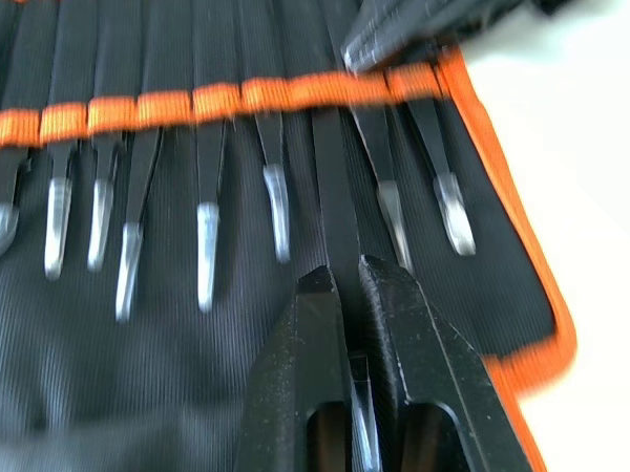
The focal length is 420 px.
distance camera to the tweezers at [208, 252]:
109 mm
lens-to-spot at pixel [609, 336] distance:
108 mm
measured depth of the spot at pixel [44, 228]:
110 mm
Euclidean the spot at pixel [609, 336]–the tweezers at [208, 252]:
107 mm
the spot at pixel [595, 411] distance from viewpoint:
101 mm
depth of the spot at pixel [164, 459]:
91 mm
the spot at pixel [90, 65] vs the spot at pixel [204, 434] nearer camera:
the spot at pixel [204, 434]
